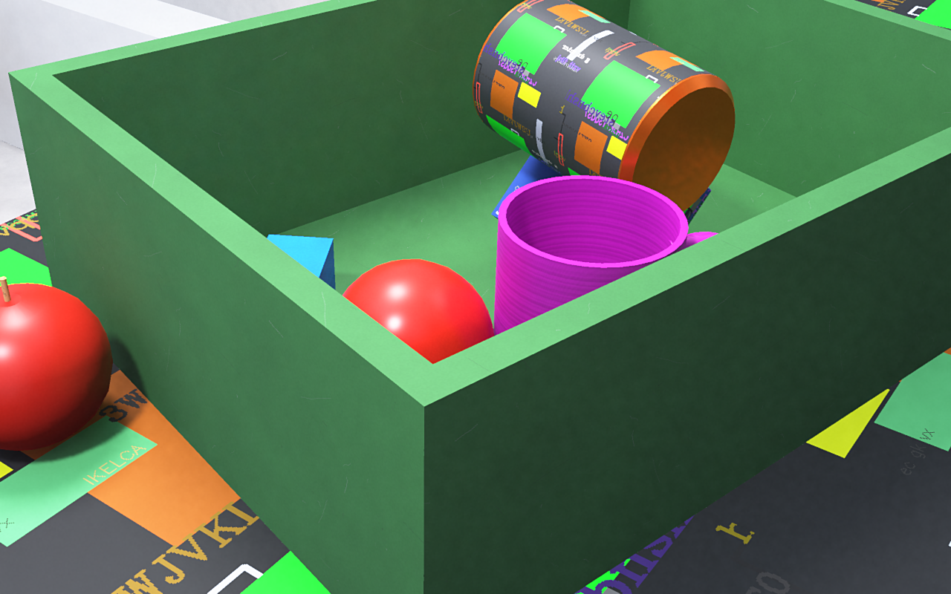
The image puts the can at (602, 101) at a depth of 50.2 cm.
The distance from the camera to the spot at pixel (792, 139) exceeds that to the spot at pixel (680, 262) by 28.4 cm.
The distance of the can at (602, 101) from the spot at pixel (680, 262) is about 14.0 cm.
